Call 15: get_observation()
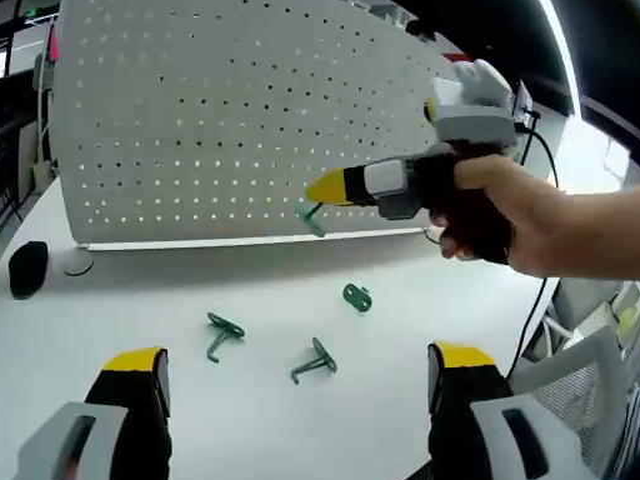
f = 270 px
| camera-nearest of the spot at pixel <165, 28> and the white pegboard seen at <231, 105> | the spot at pixel <165, 28> |
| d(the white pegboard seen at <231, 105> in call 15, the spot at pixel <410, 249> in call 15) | 416mm |
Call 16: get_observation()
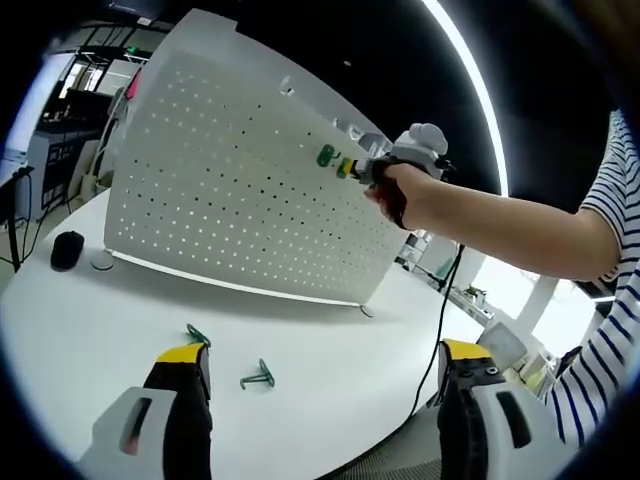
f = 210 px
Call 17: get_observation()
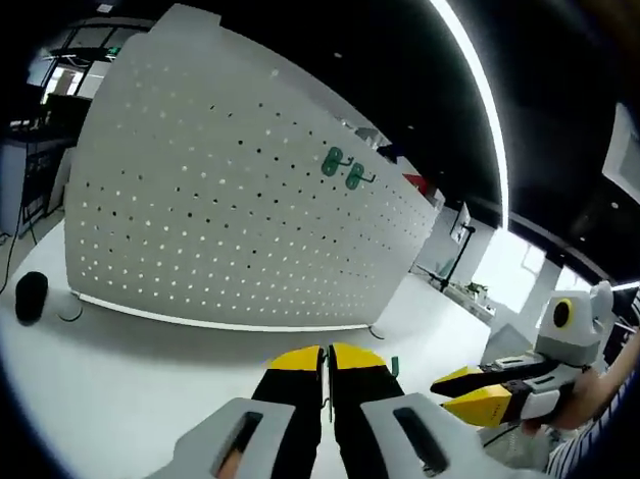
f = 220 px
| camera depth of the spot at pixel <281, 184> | 276mm |
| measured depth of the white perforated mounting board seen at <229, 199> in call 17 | 249mm |
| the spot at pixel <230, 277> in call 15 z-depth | 330mm |
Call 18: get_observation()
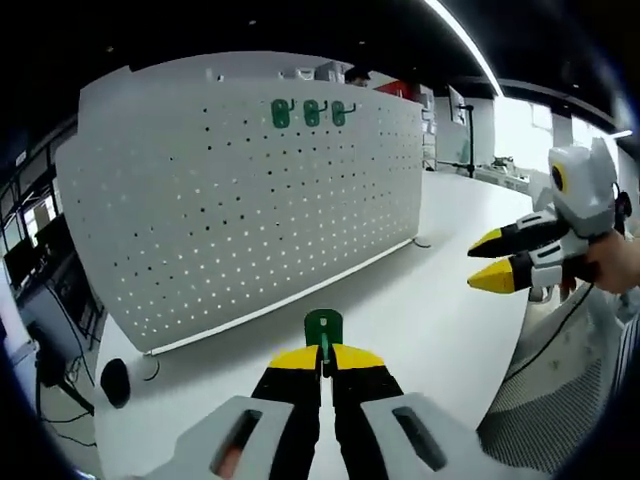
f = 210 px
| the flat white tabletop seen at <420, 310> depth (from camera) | 329mm |
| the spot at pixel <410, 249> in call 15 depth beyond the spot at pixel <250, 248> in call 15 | 125mm |
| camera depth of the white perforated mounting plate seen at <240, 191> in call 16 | 331mm |
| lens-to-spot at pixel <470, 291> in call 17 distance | 2855mm |
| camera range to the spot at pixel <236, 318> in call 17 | 326mm |
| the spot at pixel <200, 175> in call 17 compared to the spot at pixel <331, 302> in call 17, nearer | the spot at pixel <200, 175> in call 17 |
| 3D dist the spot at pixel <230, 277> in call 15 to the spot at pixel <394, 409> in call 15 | 255mm |
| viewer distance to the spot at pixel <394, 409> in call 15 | 226mm |
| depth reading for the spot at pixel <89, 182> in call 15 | 227mm |
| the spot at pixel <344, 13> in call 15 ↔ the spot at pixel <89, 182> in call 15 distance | 389mm |
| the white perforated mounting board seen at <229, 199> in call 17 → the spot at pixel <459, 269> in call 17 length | 5287mm |
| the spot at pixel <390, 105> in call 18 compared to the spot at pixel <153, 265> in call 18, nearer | the spot at pixel <153, 265> in call 18 |
